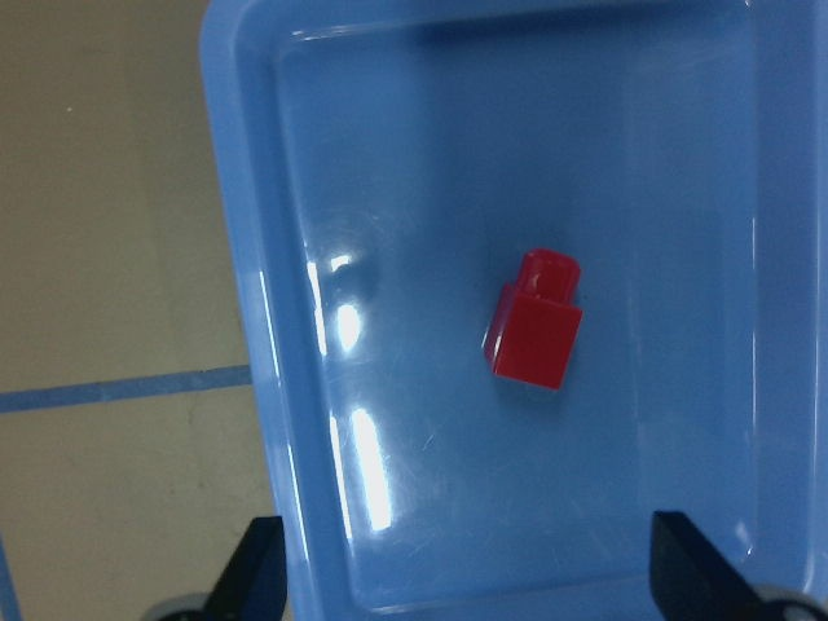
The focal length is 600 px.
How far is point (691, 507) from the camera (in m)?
0.312
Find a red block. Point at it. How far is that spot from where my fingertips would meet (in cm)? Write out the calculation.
Where the fingertips would meet: at (463, 528), depth ≈ 16.0 cm
Red block: at (531, 337), depth ≈ 25.9 cm
Ahead = object depth − fingertip depth = 25.9 − 16.0 = 9.9 cm
Right of the fingertips ≈ 3.7 cm
Down from the fingertips ≈ -4.7 cm
Straight-line distance = √(ahead² + right² + down²) = √(9.9² + 3.7² + (-4.7)²) = 11.6 cm
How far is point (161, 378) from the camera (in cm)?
28.7
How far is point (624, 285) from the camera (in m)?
0.288
